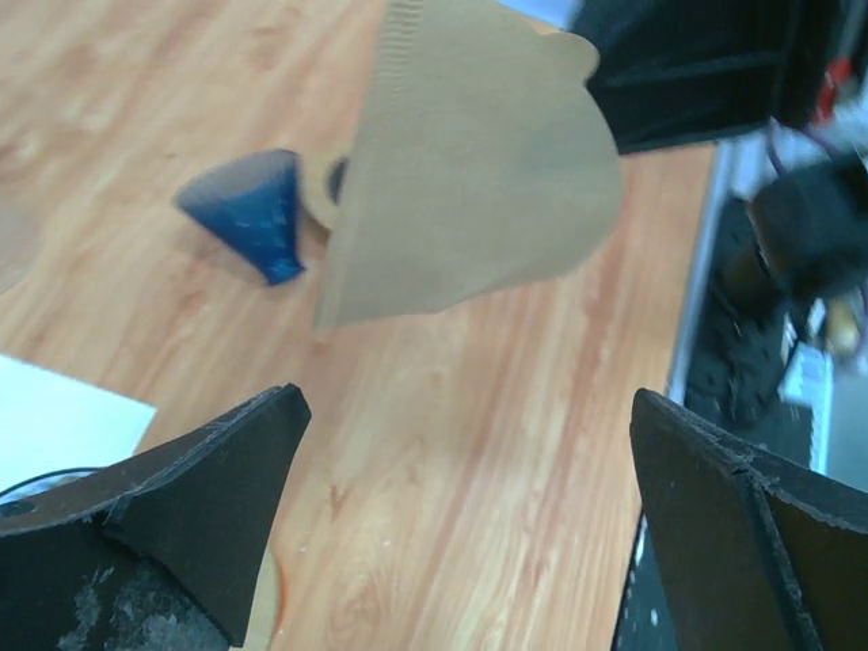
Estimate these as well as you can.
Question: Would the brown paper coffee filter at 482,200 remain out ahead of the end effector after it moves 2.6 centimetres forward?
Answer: Yes.

